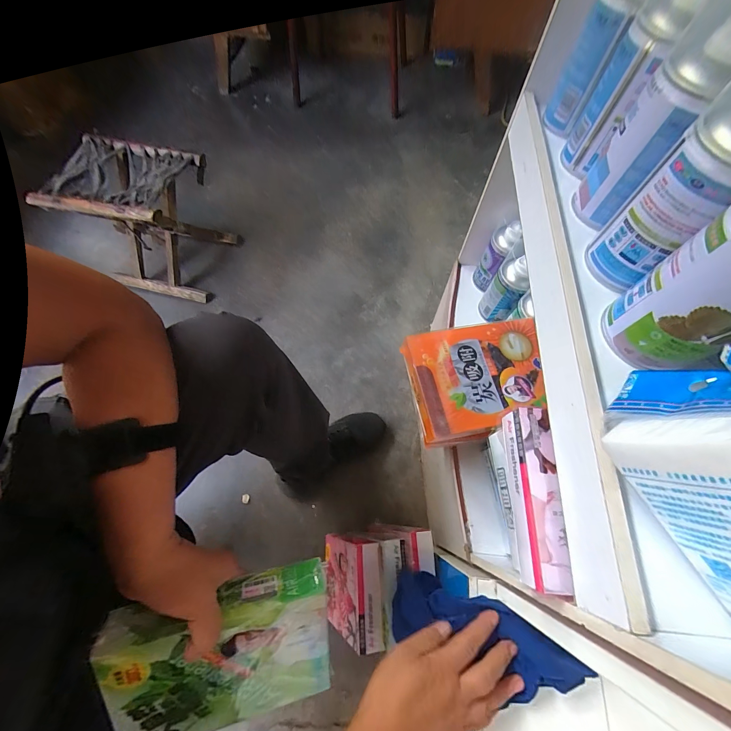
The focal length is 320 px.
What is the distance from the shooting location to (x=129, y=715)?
25.5cm

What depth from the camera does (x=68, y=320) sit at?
238mm

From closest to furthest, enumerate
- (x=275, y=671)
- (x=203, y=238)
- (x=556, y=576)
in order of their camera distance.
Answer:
(x=556, y=576) < (x=275, y=671) < (x=203, y=238)

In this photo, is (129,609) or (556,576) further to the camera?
(129,609)

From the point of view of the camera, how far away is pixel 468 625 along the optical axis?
30.9cm

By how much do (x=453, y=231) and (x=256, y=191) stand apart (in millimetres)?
649

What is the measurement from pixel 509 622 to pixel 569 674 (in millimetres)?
56

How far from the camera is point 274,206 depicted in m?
1.04

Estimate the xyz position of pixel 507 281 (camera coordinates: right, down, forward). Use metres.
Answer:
(0.214, -0.126, 0.475)

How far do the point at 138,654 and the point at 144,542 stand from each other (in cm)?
8.6

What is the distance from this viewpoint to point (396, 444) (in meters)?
0.69

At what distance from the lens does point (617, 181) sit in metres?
0.25

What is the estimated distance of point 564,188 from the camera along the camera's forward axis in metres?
0.31

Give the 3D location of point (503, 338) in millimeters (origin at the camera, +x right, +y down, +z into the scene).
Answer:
(179, -36, 410)

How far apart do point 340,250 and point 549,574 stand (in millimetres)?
928

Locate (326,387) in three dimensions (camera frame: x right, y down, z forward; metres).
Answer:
(-0.092, 0.051, 0.750)

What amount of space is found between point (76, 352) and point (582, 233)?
44.3 centimetres

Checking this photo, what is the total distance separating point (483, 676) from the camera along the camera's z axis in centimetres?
28.9

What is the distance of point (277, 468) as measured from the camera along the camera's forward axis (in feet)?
1.69

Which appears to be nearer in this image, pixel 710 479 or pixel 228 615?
pixel 710 479

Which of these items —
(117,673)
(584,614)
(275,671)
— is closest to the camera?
(584,614)

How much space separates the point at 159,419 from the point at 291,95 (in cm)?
140.9
